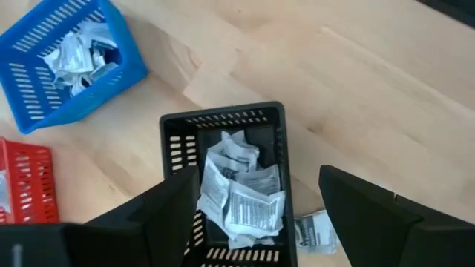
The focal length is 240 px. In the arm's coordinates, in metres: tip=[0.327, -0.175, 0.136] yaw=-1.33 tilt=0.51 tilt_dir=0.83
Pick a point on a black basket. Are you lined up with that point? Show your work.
Black basket: pixel (222, 122)
Going straight down, the gripper lands at: (285, 167)
Error right in the image ≈ -0.063 m
Error up in the image ≈ 0.041 m
Image right, in the arm's axes = (cos(yaw), sin(yaw)) = (cos(-1.33), sin(-1.33)) = (0.238, -0.971)
Image up, in the arm's axes = (-sin(yaw), cos(yaw)) = (0.971, 0.238)
Move = error right × image right + error up × image up = -0.063 × (0.238, -0.971) + 0.041 × (0.971, 0.238) = (0.025, 0.071) m
New position = tip + move = (0.327, -0.175) + (0.025, 0.071) = (0.352, -0.104) m
Distance to move = √(0.025² + 0.071²) = 0.075 m
Lined up (within 0.02 m)? 0.075 ≥ 0.02, so no
